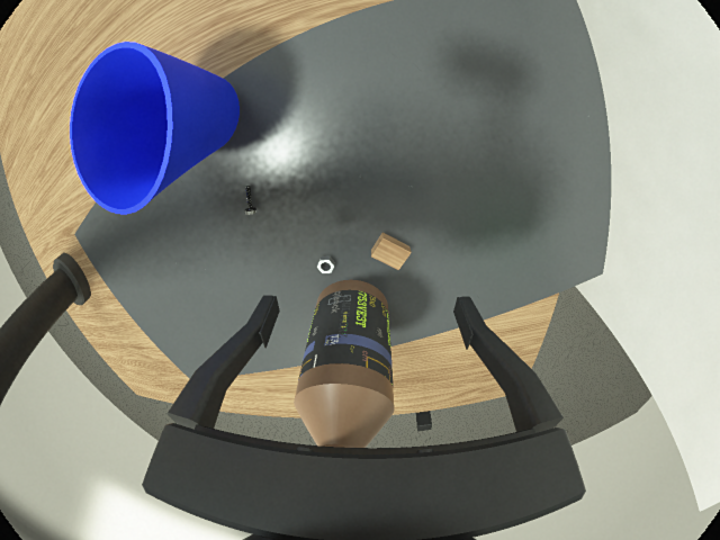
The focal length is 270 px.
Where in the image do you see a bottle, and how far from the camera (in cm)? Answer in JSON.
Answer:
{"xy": [347, 367], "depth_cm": 15.8}

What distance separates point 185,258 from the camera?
0.231 m

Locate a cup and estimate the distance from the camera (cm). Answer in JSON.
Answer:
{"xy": [140, 123], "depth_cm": 12.5}

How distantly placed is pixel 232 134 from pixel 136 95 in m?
0.082

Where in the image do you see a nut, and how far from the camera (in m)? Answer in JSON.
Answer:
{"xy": [323, 268], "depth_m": 0.227}

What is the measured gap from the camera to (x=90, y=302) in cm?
28.7

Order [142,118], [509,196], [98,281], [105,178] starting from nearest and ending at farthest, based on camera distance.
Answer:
1. [105,178]
2. [142,118]
3. [509,196]
4. [98,281]

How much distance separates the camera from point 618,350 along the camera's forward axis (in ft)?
4.643

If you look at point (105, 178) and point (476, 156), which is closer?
point (105, 178)

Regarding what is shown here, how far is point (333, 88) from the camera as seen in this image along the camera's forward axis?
15.3cm

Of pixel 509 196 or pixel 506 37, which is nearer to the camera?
pixel 506 37

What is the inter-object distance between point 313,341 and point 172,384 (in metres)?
0.404

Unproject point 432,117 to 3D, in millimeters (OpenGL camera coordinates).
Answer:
(50, 106, -161)

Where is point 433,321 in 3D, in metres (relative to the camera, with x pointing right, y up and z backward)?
(0.074, -0.052, -0.262)

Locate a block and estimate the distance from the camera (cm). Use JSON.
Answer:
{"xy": [390, 251], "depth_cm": 20.8}

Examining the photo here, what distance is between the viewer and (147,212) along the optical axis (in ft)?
0.667

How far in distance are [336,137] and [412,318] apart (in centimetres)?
18.0

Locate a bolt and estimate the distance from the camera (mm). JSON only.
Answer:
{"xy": [249, 198], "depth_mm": 192}

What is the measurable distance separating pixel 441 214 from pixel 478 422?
2.323 metres

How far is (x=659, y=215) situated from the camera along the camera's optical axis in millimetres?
229

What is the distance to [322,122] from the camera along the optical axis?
0.546 feet

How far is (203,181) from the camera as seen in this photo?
0.190m
